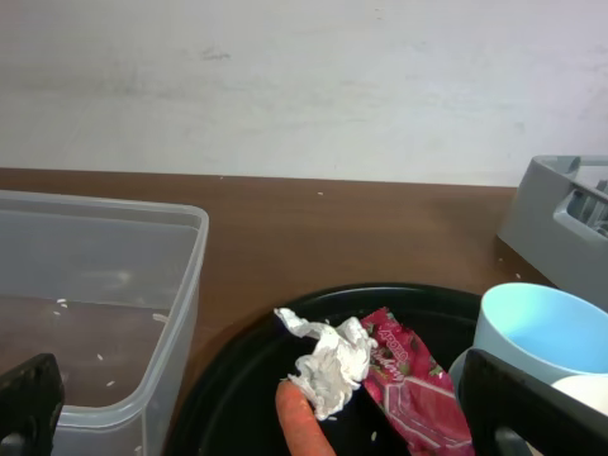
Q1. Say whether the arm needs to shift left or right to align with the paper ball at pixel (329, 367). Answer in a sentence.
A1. To grasp the paper ball at pixel (329, 367), the jaws have to slide right.

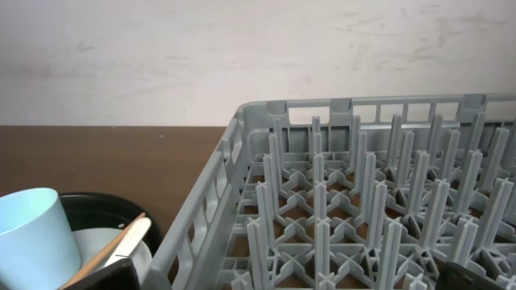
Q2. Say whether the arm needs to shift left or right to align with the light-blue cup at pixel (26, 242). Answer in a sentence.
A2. To grasp the light-blue cup at pixel (26, 242), the jaws have to slide left.

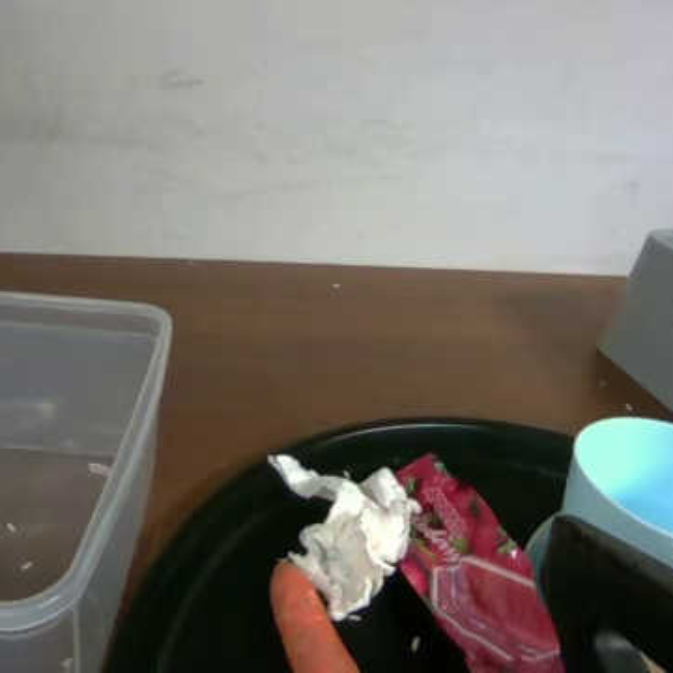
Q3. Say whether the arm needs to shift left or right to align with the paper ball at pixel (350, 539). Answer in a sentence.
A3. To grasp the paper ball at pixel (350, 539), the jaws have to slide right.

